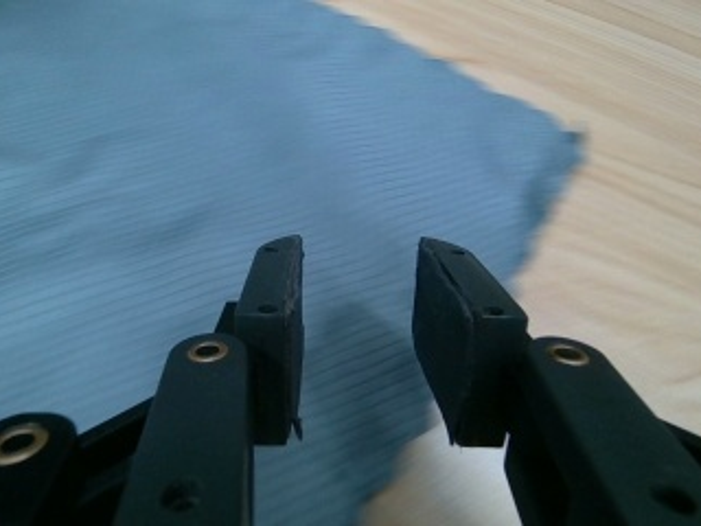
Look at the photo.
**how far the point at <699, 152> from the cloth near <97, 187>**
Best guess: 198 mm.

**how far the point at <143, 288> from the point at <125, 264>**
Best guess: 10 mm.

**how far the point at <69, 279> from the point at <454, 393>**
Best guess: 105 mm.

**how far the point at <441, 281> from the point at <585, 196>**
Best guess: 92 mm.

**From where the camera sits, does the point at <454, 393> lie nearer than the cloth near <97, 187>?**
yep

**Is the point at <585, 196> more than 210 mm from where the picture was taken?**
nope

